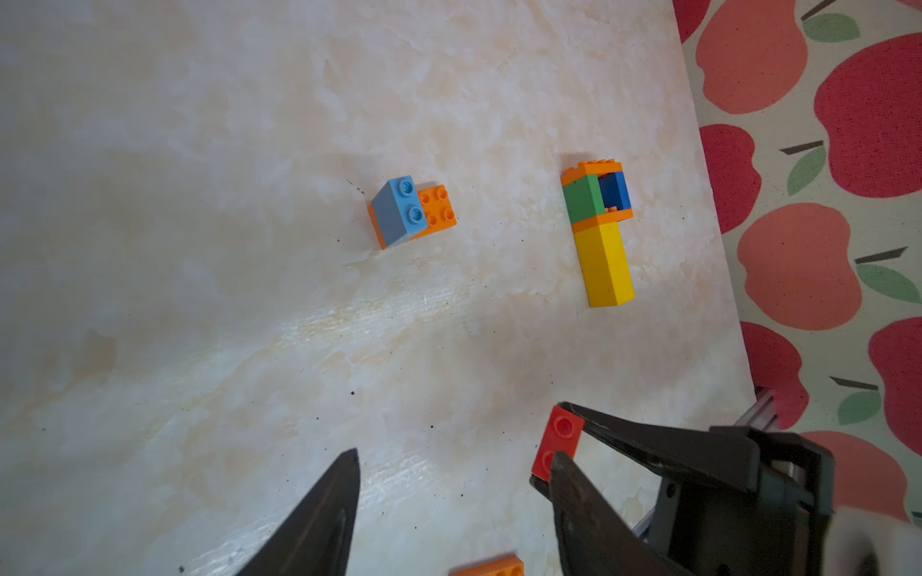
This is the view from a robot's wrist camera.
### If this image were rotated 180 degrees, which side of the gripper would the green brick near column 581, row 193 be on, right or left?
left

### To set a block down between the blue brick near column 401, row 222 and the green brick near column 581, row 193 in the image, which side of the blue brick near column 401, row 222 should it go on, left or right?
right

### First claim: the blue brick near column 401, row 222 is not nearer the camera than the green brick near column 581, row 193. Second claim: the green brick near column 581, row 193 is not nearer the camera than the blue brick near column 401, row 222. Which is accurate, the first claim or the second claim?
the second claim

